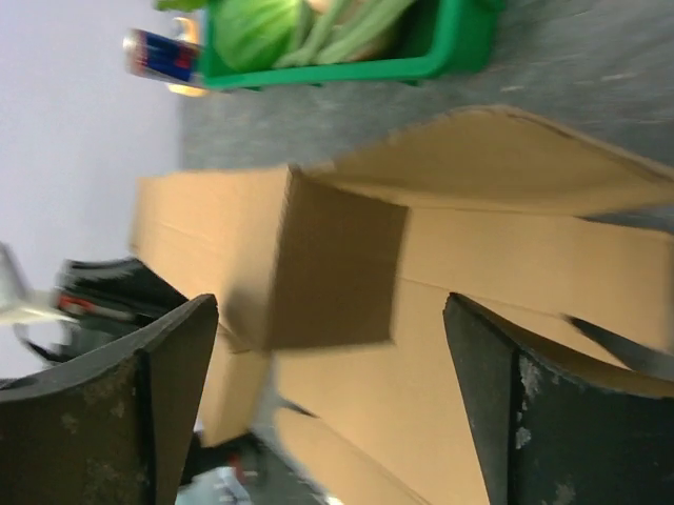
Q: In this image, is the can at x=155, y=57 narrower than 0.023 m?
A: No.
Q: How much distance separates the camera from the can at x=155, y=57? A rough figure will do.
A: Roughly 0.48 m.
